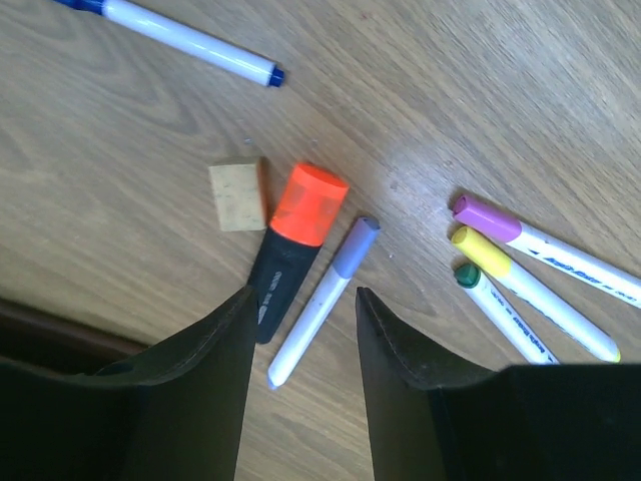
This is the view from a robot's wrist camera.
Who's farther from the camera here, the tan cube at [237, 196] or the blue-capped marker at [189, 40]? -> The tan cube sits farther back.
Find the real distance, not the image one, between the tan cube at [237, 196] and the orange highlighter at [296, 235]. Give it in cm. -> I'd say 3.2 cm.
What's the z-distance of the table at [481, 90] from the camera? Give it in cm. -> The depth is 16.4 cm.
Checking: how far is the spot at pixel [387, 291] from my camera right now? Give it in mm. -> The camera is 213 mm from the spot at pixel [387, 291].
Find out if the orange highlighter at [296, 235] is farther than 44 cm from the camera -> No
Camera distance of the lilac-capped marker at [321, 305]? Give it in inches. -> The camera is 8.2 in from the lilac-capped marker at [321, 305].
